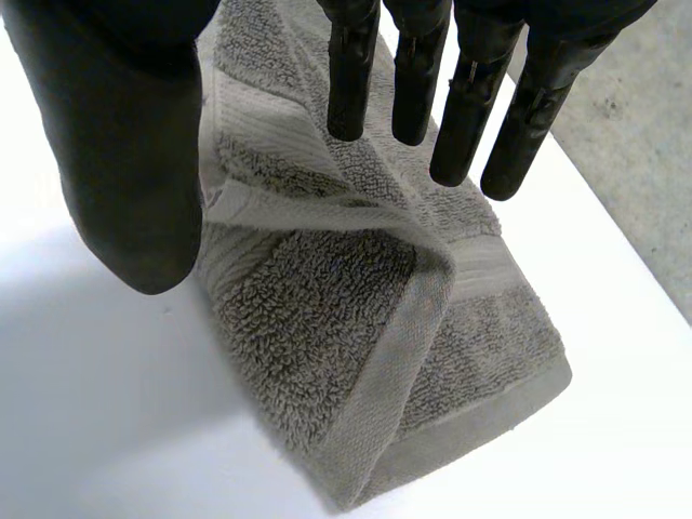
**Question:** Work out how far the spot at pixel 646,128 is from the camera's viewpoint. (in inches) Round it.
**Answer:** Approx. 21 in

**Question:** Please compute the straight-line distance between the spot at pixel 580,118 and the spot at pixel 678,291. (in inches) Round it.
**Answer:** Approx. 10 in

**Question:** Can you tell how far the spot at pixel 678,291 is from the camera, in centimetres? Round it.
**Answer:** Approx. 55 cm

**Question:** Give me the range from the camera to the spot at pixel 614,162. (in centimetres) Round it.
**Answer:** Approx. 56 cm

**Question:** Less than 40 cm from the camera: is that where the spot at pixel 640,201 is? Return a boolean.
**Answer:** False

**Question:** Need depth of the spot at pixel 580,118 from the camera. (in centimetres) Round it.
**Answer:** Approx. 58 cm

